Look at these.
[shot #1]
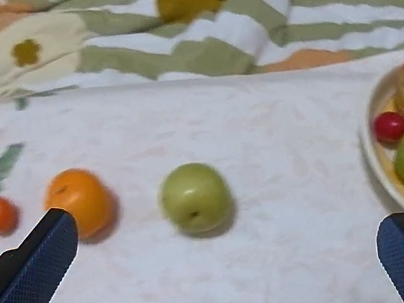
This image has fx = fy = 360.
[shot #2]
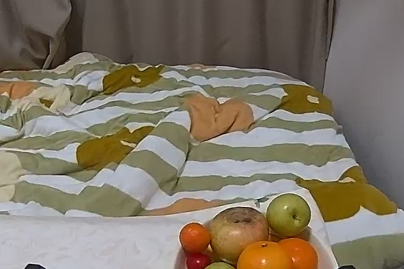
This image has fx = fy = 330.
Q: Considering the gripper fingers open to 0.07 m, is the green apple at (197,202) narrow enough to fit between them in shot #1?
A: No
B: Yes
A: B
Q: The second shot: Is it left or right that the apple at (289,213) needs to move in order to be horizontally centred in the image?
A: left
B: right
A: A
